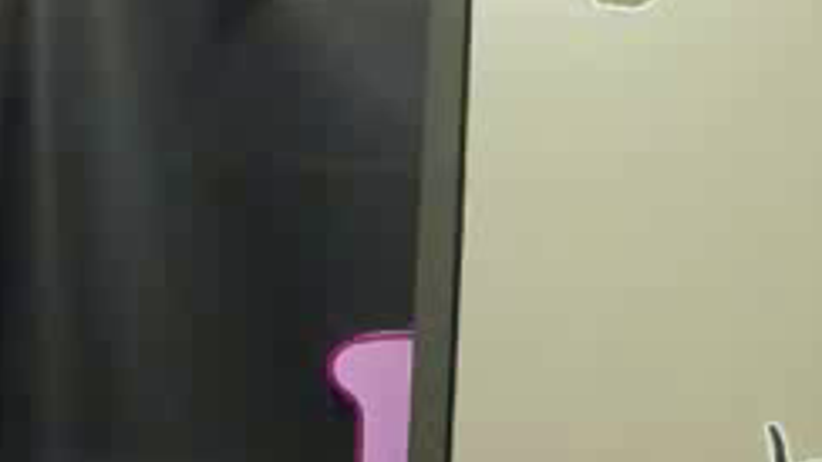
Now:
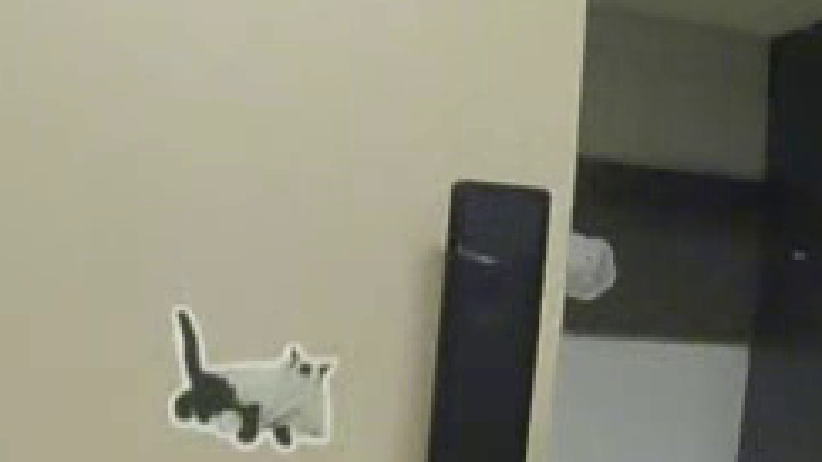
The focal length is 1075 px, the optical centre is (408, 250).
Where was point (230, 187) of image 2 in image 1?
[801, 326]
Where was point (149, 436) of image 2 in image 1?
out of view
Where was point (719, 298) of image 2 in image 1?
out of view
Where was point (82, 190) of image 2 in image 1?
[692, 336]
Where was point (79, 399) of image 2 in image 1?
out of view
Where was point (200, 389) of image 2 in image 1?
out of view
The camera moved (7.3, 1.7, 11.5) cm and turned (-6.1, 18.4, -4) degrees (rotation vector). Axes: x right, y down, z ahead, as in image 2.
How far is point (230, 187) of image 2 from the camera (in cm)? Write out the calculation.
In image 1: (801, 326)
Lens distortion: too large to triangulate
Depth: about 32.6 cm
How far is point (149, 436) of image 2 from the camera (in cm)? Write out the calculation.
In image 1: out of view, so can't triangulate
Depth: about 31.9 cm
